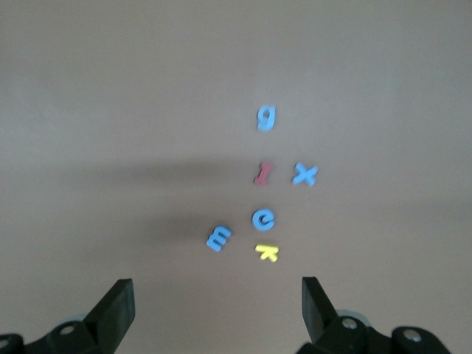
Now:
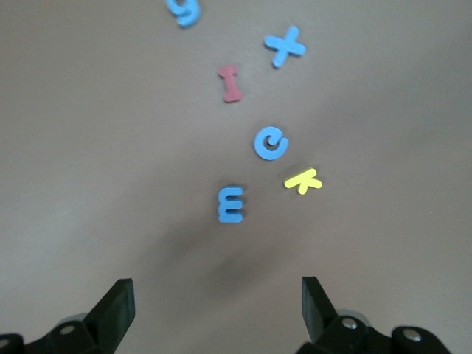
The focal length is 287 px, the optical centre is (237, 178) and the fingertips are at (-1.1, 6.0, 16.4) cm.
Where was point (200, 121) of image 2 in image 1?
[233, 183]
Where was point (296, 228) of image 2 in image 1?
[246, 275]
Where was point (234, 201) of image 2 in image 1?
[221, 238]
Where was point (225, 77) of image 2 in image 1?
[262, 169]
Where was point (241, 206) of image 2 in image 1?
[224, 242]
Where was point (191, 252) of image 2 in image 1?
[177, 250]
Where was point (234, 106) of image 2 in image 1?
[256, 187]
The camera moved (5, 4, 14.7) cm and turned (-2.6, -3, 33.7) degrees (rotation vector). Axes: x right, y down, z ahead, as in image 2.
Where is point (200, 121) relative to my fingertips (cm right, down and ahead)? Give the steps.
In image 1: (233, 183)
Lens distortion: small
Without the rotation = (233, 183) rotated by (2.6, 3, -33.7) degrees = (247, 168)
Disparity in x = 247 - 200 = 47 px
Pixels from centre = 247 - 237 = 10 px
Depth = (focal length * move right - pixels from centre * move ahead) / disparity = (287 * 5 - 10 * 14.7) / 47 = (1435 - 147) / 47 = 1288 / 47 = 27.4 cm
Right of the camera = (x - centre x) * depth / focal length = (200 - 237) * 27.4 / 287 = -3.5 cm
Down from the camera = (y - centre y) * depth / focal length = (121 - 178) * 27.4 / 287 = -5.4 cm
Offset = (right, down, depth) - fingertips = (-3.5, -5.4, 27.4) - (-1.1, 6.0, 16.4) = (-2.4, -11.4, 11.0) cm
Is that point where the fingertips would close? no
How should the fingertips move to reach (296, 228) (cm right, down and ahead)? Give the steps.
In image 1: (246, 275)
Lens distortion: small, but the shift is too small to rely on once the turn is undone
Estimated depth ≈ 30.1 cm
Right of the camera = (x - centre x) * depth / focal length = (296 - 237) * 30.1 / 287 = 6.2 cm
Down from the camera = (y - centre y) * depth / focal length = (228 - 178) * 30.1 / 287 = 5.2 cm
Offset = (right, down, depth) - fingertips = (6.2, 5.2, 30.1) - (-1.1, 6.0, 16.4) = (7.3, -0.8, 13.7) cm
Is that point where the fingertips would close? no
